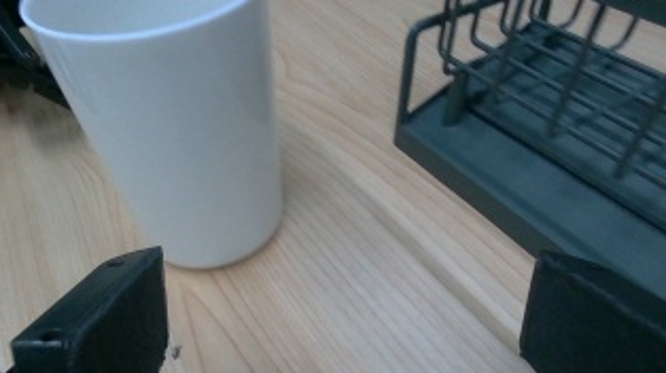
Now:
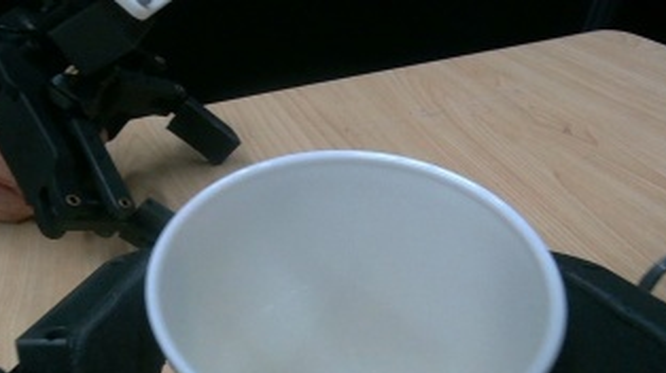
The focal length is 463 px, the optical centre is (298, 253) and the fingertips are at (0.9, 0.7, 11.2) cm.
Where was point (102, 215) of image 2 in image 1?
[14, 65]
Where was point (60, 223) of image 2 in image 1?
out of view
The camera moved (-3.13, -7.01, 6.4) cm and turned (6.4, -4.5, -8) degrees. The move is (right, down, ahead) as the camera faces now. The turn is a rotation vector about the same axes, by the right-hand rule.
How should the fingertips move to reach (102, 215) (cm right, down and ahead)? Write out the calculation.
In image 1: (14, 65)
Lens distortion: small
With the camera's turn undone = (14, 65) rotated by (-6.4, 4.5, 8) degrees = (95, 97)
Parallax in y = 97 - 215 = -118 px
Pixels from centre = 97 - 253 = -156 px
Depth = (focal length * move down - pixels from centre * move ahead) / parallax = (463 * (-7.01) - (-156) * 6.4) / (-118) = (-3245.63 - (-998.4)) / (-118) = -2247.23 / (-118) = 19.0 cm
Right of the camera = (x - centre x) * depth / focal length = (102 - 298) * 19.0 / 463 = -8.0 cm
Down from the camera = (y - centre y) * depth / focal length = (215 - 253) * 19.0 / 463 = -1.6 cm
Offset = (right, down, depth) - fingertips = (-8.0, -1.6, 19.0) - (0.9, 0.7, 11.2) = (-8.9, -2.3, 7.8) cm
Between the fingers? no
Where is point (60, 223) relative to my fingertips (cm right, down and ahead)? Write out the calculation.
In image 1: out of view, so can't triangulate
Depth ~ 17.6 cm
Right of the camera = (x - centre x) * depth / focal length = (60 - 298) * 17.6 / 463 = -9.0 cm
Down from the camera = (y - centre y) * depth / focal length = (223 - 253) * 17.6 / 463 = -1.1 cm
Offset = (right, down, depth) - fingertips = (-9.0, -1.1, 17.6) - (0.9, 0.7, 11.2) = (-9.9, -1.8, 6.4) cm
Between the fingers? no
